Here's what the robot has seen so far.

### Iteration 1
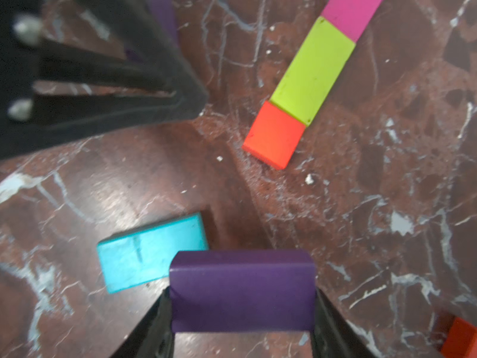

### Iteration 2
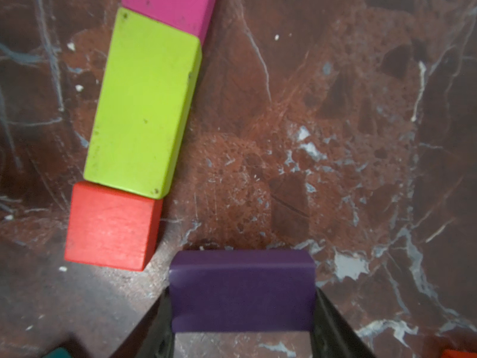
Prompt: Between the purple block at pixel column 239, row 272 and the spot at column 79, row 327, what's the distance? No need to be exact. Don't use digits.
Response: Eighty-five millimetres.

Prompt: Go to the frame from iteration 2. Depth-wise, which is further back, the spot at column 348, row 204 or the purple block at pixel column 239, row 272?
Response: The spot at column 348, row 204.

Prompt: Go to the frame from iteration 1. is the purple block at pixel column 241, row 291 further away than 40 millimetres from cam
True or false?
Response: True.

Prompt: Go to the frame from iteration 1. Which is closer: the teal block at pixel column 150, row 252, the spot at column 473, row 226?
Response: The teal block at pixel column 150, row 252.

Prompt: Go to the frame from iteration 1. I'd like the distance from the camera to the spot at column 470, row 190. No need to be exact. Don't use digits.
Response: One hundred fifty-three millimetres.

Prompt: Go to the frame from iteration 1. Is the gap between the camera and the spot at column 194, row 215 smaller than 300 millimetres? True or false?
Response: True.

